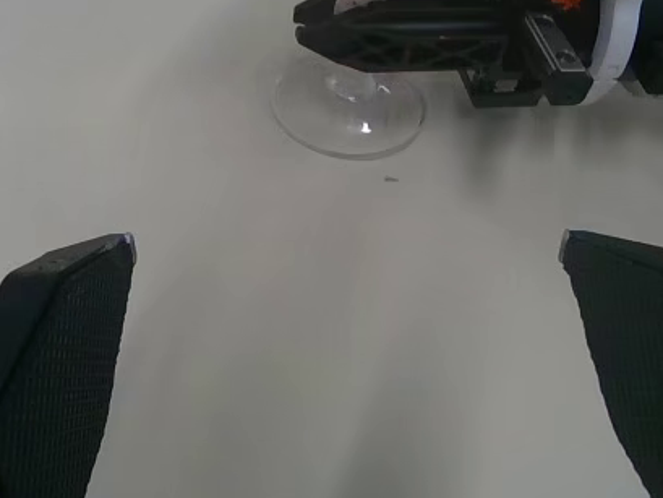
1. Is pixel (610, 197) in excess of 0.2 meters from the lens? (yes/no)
Yes.
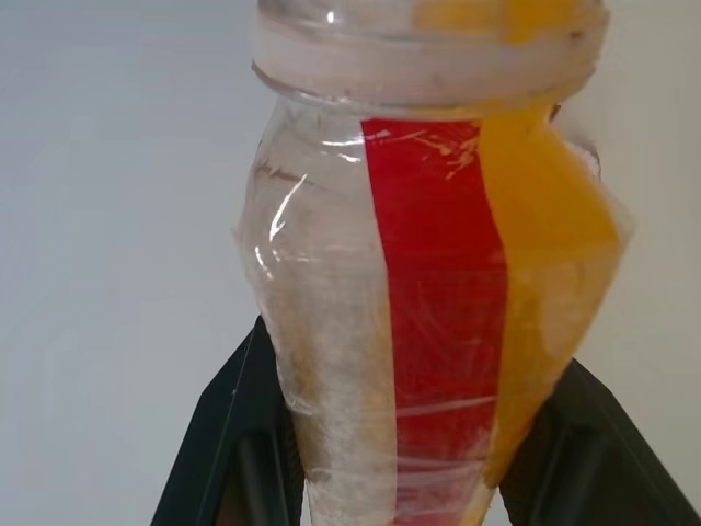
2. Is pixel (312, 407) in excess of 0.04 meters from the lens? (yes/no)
Yes.
